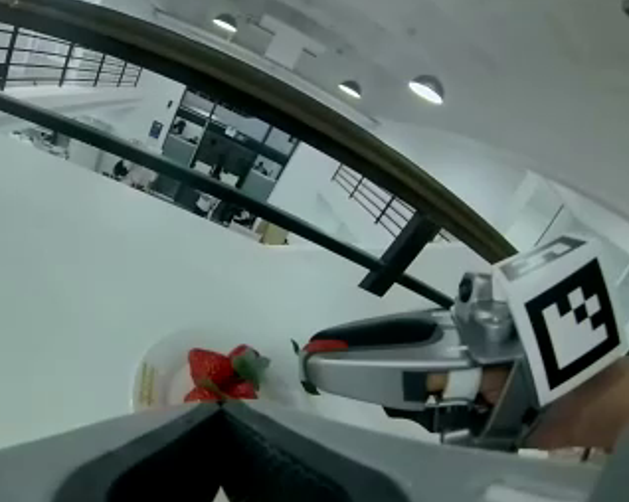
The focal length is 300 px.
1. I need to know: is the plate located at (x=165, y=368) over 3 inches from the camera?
Yes.
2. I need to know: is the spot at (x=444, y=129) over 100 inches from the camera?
Yes.
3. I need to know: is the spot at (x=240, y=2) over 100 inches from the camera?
Yes.
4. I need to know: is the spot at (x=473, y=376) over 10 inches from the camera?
No.
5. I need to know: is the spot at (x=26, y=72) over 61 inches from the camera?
Yes.
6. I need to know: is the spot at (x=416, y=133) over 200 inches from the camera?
Yes.
